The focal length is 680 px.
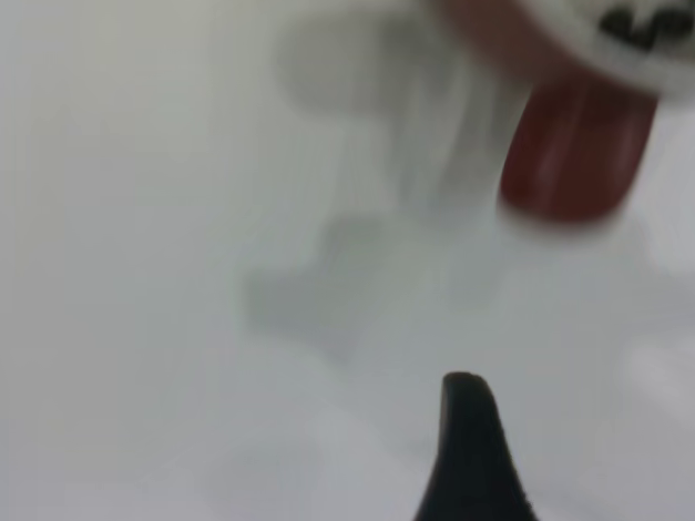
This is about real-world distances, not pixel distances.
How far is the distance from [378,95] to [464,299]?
0.254ft

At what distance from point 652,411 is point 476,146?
0.387ft

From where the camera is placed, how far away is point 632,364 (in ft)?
0.799

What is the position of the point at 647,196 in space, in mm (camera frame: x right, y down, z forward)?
(99, -21, 225)

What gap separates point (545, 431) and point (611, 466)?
1.13 inches

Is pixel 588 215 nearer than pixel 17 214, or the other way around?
pixel 588 215

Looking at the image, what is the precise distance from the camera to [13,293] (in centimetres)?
25.3

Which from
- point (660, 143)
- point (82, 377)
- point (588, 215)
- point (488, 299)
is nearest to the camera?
point (588, 215)

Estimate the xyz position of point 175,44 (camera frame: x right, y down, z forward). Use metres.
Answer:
(-0.056, -0.070, 0.223)

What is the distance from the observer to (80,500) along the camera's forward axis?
0.278 metres

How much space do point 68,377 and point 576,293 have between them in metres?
0.191

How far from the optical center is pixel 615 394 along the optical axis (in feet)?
0.812

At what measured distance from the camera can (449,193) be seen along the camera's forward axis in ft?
0.756

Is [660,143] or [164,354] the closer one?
[660,143]

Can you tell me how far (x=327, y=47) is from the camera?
21.9cm

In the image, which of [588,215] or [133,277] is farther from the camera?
[133,277]

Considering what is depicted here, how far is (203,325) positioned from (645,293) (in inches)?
6.22

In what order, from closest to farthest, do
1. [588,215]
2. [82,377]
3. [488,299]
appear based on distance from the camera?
1. [588,215]
2. [488,299]
3. [82,377]

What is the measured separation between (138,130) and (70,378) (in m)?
0.101

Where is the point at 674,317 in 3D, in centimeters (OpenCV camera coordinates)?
(11.4, 2.0, 23.7)

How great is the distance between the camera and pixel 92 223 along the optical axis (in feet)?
0.800

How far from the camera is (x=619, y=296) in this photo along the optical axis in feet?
0.776

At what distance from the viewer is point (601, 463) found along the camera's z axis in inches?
10.10
